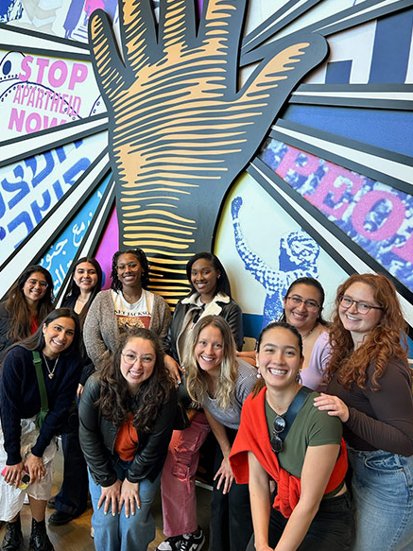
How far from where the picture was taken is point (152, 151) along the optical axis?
298 cm

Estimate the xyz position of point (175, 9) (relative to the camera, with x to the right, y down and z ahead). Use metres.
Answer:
(-0.20, -1.71, 2.83)

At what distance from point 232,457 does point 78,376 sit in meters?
0.92

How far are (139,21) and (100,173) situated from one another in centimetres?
106

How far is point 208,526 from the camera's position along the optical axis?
2.37 m

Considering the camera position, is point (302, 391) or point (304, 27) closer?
point (302, 391)

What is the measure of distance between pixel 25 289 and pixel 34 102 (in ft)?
6.04

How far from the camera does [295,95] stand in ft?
7.90

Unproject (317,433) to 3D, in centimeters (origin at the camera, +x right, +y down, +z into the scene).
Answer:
(33, 48, 133)

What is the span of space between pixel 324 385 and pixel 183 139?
6.04 ft

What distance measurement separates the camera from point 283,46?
7.97 ft

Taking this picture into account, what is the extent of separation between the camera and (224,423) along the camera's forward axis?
1953 millimetres

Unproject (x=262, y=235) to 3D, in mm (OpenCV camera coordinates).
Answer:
(320, -228, 2532)

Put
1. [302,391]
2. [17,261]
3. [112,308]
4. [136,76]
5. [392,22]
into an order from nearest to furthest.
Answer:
[302,391] → [392,22] → [112,308] → [136,76] → [17,261]

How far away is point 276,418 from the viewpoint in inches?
56.0

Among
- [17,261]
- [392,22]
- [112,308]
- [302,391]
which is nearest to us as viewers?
[302,391]

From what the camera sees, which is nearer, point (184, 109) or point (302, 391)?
point (302, 391)

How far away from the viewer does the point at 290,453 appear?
1.39 meters

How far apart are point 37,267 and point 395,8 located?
238cm

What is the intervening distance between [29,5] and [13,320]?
108 inches

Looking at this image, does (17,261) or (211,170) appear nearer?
(211,170)

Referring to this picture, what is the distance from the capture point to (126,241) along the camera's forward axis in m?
3.10

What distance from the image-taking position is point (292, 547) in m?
1.35
